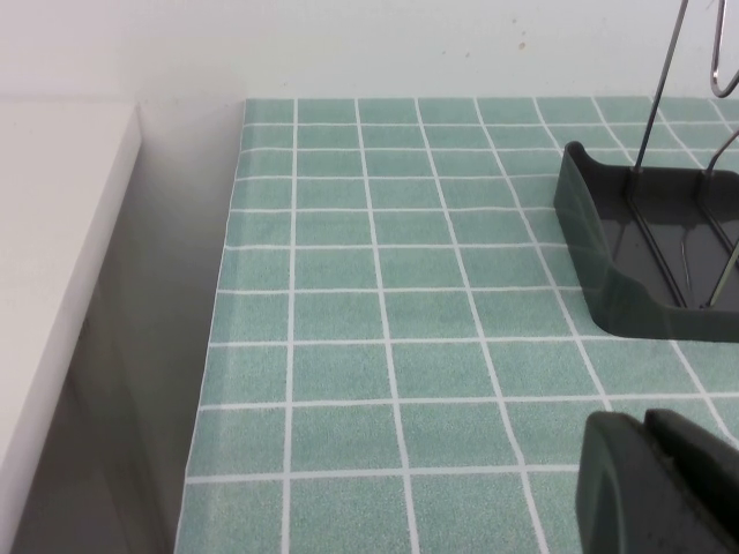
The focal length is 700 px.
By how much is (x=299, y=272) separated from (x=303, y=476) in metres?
0.13

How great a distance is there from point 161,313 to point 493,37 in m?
0.39

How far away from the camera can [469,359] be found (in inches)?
13.73

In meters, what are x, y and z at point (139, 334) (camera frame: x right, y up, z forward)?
(-0.223, -0.048, 0.692)

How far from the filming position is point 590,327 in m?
0.37

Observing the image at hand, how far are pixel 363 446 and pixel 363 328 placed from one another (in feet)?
0.24

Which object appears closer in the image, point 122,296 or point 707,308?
point 707,308

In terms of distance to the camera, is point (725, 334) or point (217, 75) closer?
point (725, 334)

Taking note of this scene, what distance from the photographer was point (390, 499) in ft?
0.94

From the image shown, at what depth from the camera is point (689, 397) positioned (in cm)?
33.5

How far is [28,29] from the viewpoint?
507mm

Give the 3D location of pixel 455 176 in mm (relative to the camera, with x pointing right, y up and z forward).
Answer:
(63, 76, 481)

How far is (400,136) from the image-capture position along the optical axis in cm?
52.0

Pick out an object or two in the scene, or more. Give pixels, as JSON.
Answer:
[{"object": "rack", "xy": [629, 266]}]

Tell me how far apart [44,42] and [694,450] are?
54.2 cm

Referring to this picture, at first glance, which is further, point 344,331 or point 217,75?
point 217,75

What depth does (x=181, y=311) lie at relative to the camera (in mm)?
678

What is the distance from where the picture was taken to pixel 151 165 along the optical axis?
581mm
